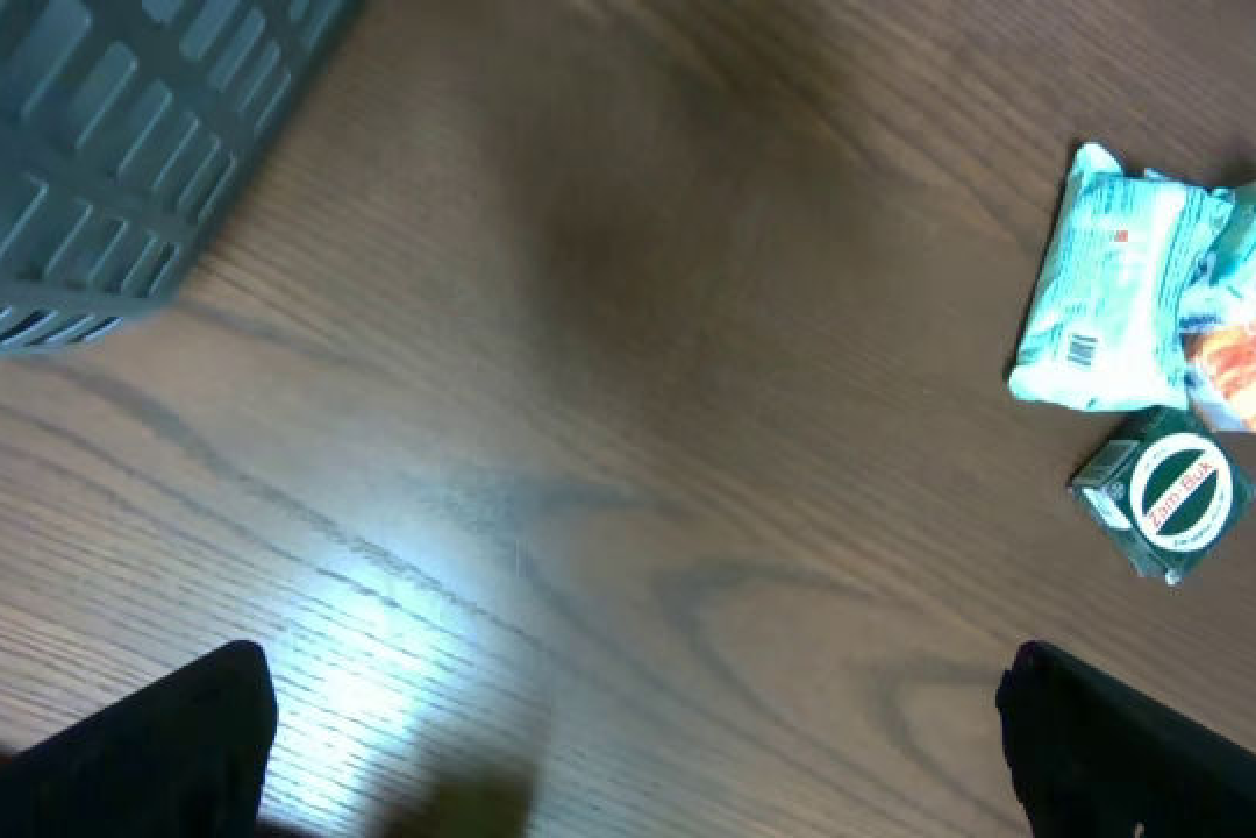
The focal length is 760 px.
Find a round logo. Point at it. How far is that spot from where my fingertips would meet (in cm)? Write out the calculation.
Where the fingertips would meet: pixel (624, 688), depth ≈ 9.5 cm
Round logo: pixel (1180, 492), depth ≈ 35.4 cm
Forward = object depth − fingertip depth = 35.4 − 9.5 = 25.9 cm
Right of the fingertips ≈ 26.0 cm
Down from the fingertips ≈ 0.0 cm
Distance = √(forward² + right² + down²) = √(25.9² + 26.0² + 0.0²) = 36.7 cm
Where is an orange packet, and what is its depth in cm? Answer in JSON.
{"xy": [1254, 359], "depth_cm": 35.1}
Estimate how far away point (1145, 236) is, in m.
0.339
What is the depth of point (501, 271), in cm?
32.8
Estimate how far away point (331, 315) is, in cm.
31.8
